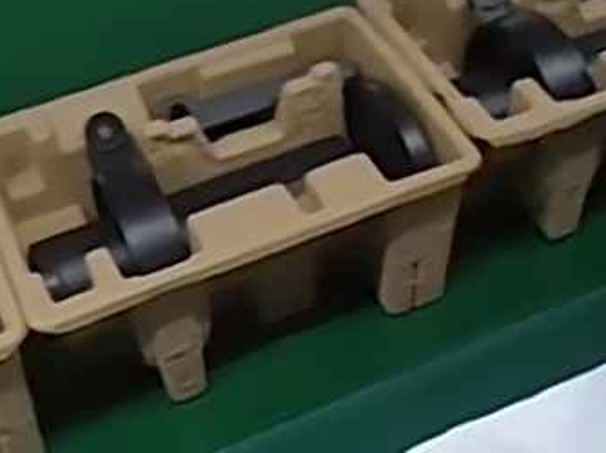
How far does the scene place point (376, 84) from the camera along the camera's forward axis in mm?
594

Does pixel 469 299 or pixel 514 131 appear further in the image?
pixel 469 299

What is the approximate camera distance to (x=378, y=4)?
631mm

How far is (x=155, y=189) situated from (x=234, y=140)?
0.188ft

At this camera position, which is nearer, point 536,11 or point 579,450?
point 579,450

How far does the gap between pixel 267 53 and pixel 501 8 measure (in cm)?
13.3

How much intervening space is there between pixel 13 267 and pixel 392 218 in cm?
18.1

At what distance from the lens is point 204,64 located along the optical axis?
0.625 m

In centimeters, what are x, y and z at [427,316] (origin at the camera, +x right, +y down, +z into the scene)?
(6.6, 4.8, 63.4)

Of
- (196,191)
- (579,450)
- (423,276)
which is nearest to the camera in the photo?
(579,450)

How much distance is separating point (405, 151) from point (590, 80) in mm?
105

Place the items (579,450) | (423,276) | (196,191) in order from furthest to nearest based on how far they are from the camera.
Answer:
(423,276)
(196,191)
(579,450)

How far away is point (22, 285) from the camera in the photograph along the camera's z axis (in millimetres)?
520

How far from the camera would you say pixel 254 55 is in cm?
62.7

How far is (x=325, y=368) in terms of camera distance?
0.624 m

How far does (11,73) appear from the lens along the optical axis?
112.9 centimetres

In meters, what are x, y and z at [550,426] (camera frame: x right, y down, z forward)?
(0.099, 0.080, 0.475)

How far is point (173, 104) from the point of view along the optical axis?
0.604 metres

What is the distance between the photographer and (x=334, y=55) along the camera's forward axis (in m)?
0.641

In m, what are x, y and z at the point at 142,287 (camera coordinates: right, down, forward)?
(-0.071, 0.027, 0.514)

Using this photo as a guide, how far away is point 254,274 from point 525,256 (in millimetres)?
157

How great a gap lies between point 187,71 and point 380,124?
11.0cm

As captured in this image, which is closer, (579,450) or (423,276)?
(579,450)
